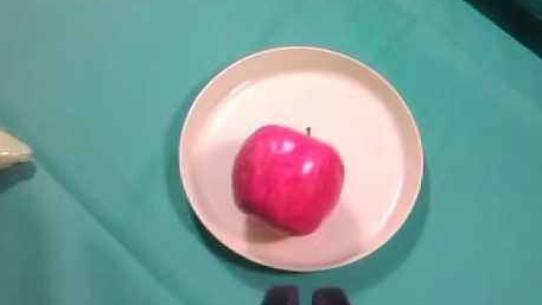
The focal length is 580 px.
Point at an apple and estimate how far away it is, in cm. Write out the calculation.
Position in the image: (287, 179)
Endpoints: (238, 152), (339, 200)
Size in pixels = sqrt((339 - 238)^2 + (200 - 152)^2) = 112 px
Real size ≈ 7.9 cm
Distance from the camera = focal length * real size / size in pixels = 580 * 7.9 / 112 = 40.9 cm
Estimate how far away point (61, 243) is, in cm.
42.3
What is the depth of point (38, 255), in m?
0.420
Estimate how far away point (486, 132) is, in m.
0.476
